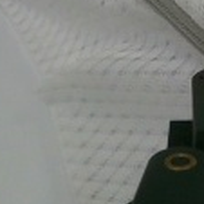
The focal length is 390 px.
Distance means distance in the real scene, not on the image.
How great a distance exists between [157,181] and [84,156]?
89 mm

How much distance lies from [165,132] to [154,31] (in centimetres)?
3.8

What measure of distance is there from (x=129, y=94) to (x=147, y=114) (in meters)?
0.012

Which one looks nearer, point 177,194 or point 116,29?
point 177,194

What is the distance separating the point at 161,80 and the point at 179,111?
13mm

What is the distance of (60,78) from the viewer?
0.577ft

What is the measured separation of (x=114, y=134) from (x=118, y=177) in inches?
0.69

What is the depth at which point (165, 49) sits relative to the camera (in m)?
0.140

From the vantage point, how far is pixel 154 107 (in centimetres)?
14.0

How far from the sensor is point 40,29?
19.6cm

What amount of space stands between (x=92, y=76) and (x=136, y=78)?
23 millimetres

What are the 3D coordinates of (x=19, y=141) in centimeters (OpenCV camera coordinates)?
(-3.3, 1.6, 18.0)

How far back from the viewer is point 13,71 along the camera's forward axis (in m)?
0.198

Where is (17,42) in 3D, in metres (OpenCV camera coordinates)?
(-0.039, -0.029, 0.205)

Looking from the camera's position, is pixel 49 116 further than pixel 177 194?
Yes

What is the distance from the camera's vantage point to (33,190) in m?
0.167

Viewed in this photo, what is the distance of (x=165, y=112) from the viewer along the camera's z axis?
0.136m

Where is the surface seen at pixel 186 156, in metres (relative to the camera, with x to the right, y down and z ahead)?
(0.015, 0.010, 0.071)

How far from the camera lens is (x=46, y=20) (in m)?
0.194

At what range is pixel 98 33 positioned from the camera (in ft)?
0.559
